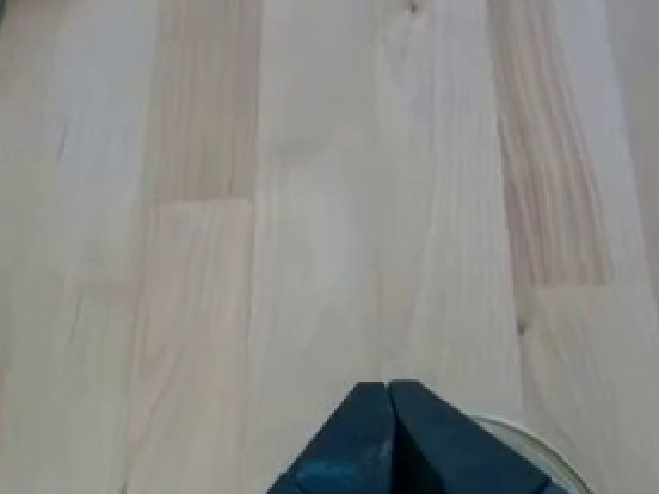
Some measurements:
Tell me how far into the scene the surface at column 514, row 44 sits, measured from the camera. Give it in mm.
Around 316 mm.

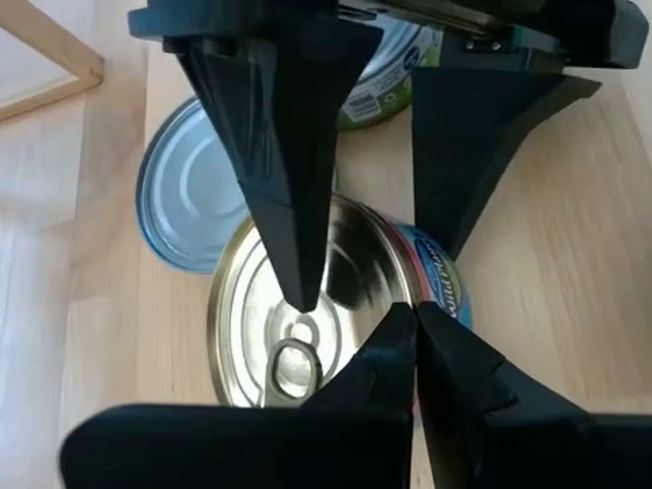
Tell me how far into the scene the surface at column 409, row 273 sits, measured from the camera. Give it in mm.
Around 113 mm.

